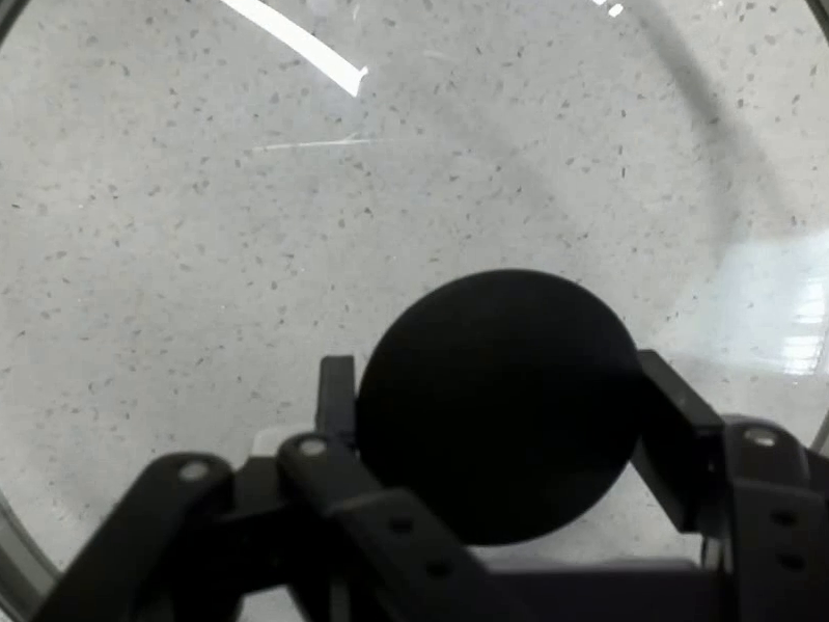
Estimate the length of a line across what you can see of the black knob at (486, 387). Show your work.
Real span ~ 5.5 cm
Endpoints: (394, 321), (616, 480)
Apparent span = sqrt((616 - 394)**2 + (480 - 321)**2) = 273 px
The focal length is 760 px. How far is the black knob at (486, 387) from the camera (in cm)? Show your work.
Distance from the camera = focal length * real span / apparent span = 760 * 5.5 / 273 = 15.3 cm
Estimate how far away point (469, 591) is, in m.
0.081
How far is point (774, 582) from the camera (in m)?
0.081
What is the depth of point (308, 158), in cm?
26.6
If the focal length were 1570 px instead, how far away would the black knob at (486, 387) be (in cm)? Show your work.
Distance from the camera = focal length * real span / apparent span = 1570 * 5.5 / 273 = 31.6 cm
